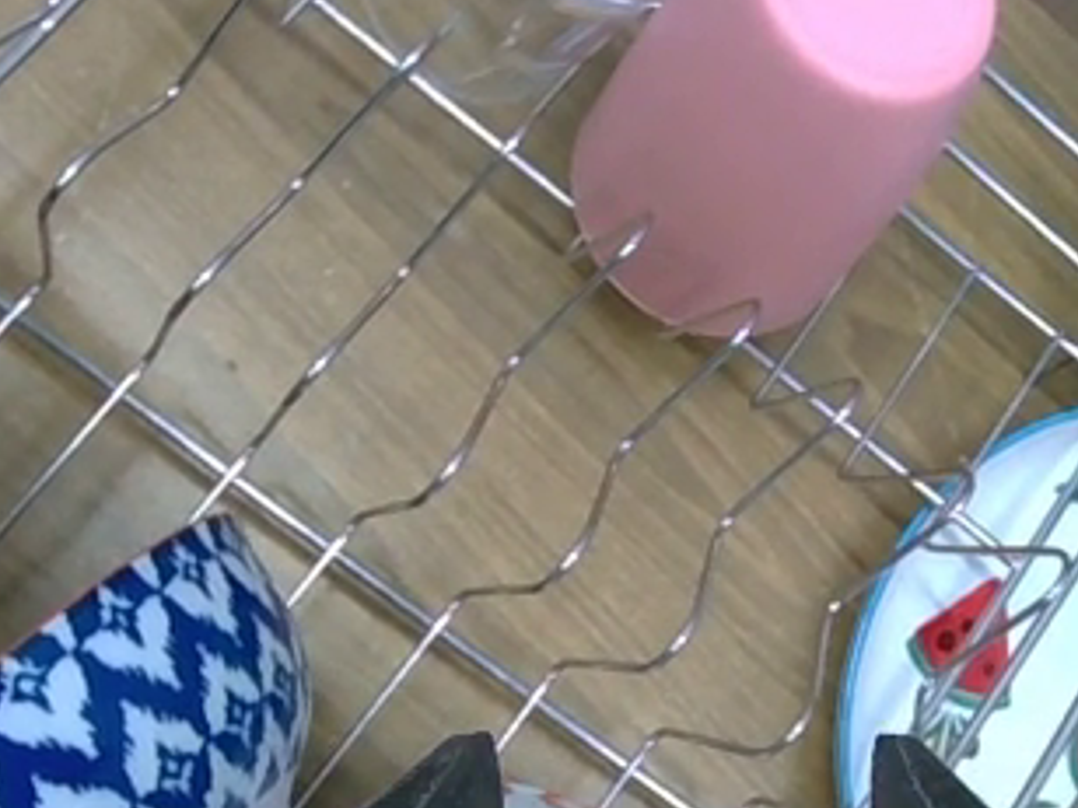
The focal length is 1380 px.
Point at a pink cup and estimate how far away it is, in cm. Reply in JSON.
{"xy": [778, 110], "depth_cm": 27.2}
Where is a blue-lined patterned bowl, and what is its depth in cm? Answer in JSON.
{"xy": [124, 753], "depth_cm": 21.6}
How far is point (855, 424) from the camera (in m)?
0.398
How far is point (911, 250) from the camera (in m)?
0.411
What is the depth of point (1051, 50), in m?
0.434
